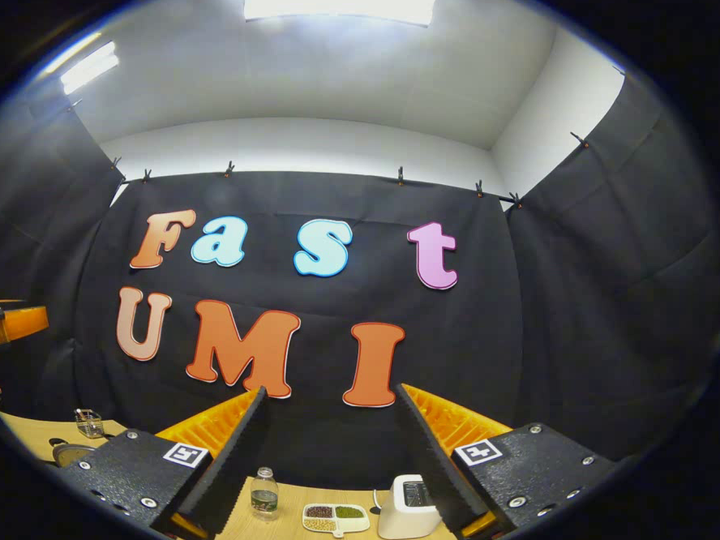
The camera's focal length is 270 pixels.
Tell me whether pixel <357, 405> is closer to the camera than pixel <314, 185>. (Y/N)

Y

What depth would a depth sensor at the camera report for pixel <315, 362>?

Roughly 0.734 m.

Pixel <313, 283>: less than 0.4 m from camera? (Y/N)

N

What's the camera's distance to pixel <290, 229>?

Maybe 0.926 m.

